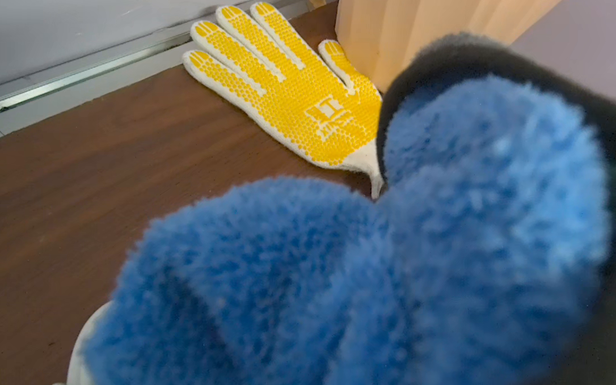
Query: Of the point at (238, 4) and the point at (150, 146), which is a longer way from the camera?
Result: point at (238, 4)
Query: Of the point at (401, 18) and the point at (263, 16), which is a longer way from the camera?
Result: point at (263, 16)
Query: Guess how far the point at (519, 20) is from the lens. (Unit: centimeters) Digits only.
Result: 29.6
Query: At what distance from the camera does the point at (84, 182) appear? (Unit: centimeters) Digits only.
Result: 26.6
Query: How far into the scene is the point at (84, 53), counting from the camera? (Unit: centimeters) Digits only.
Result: 30.3
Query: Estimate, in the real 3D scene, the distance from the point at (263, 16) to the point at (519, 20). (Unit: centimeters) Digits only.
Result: 22.0
